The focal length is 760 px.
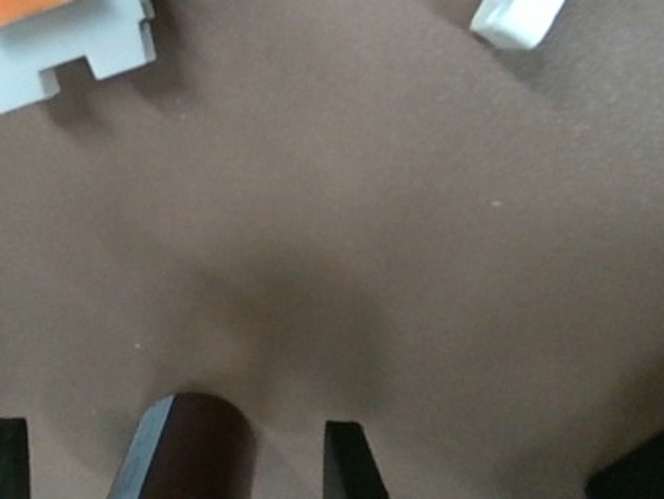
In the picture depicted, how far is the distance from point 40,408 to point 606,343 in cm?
13.0

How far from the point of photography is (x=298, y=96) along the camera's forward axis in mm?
156

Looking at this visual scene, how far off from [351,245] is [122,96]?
2.31 inches

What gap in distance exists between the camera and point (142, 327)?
6.79 inches

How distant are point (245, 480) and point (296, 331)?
0.034m

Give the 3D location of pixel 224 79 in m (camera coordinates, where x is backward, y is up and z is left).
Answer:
(-0.154, 0.035, 0.022)

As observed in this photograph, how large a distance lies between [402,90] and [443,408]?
0.073m

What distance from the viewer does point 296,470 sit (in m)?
0.185

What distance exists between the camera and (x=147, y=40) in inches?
5.33

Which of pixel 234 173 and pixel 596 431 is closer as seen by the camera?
pixel 234 173

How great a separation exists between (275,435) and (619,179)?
0.309ft

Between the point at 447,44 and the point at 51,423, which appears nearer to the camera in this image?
the point at 447,44

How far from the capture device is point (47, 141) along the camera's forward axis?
0.158 m

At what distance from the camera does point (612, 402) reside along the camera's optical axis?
0.589ft

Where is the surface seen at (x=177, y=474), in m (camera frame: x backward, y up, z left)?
(-0.148, -0.044, 0.030)

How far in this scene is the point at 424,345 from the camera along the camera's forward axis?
0.573 ft

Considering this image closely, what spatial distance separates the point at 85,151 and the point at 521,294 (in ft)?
0.325

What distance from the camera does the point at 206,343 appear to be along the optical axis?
0.174m

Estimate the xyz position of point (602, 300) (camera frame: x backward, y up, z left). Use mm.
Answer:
(-172, -10, -57)

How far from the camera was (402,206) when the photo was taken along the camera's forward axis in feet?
0.539

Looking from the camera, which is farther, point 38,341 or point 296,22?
point 38,341
